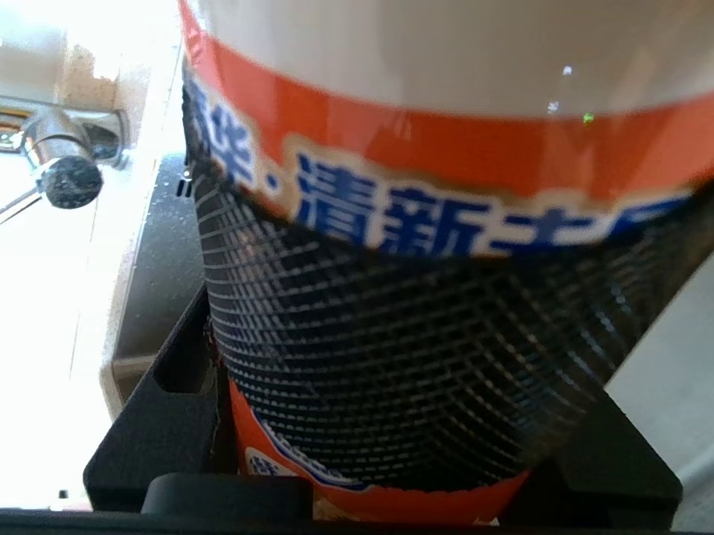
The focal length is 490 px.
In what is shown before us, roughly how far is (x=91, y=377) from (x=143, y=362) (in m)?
0.061

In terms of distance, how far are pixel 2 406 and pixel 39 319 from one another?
15.3 cm

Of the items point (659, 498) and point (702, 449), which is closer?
point (659, 498)

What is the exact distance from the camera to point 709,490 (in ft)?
0.976

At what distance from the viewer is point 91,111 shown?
1.241 feet

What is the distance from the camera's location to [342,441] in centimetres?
6.9

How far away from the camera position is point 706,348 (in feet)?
0.990

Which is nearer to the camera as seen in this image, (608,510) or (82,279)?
(608,510)

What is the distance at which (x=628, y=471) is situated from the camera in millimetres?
82

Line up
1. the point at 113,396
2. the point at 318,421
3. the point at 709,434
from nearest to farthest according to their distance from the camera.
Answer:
the point at 318,421 → the point at 709,434 → the point at 113,396

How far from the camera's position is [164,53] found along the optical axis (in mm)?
366

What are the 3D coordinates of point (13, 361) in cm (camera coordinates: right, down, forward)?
(-41.8, 11.4, 54.4)

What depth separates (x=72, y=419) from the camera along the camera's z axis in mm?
565

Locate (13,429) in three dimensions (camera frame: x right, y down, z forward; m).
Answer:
(-0.469, 0.221, 0.609)

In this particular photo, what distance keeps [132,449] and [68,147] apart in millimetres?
326

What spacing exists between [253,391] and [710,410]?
0.324 meters

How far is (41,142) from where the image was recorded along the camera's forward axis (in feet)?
1.076

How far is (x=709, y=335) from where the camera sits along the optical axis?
30.1 centimetres

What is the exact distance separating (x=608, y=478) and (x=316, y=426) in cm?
4.9

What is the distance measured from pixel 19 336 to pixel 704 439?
64.3cm

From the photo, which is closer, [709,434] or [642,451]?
[642,451]

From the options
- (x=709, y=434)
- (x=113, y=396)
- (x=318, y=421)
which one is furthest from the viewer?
(x=113, y=396)

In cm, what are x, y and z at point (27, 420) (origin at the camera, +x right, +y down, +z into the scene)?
(-45.1, 21.1, 61.5)
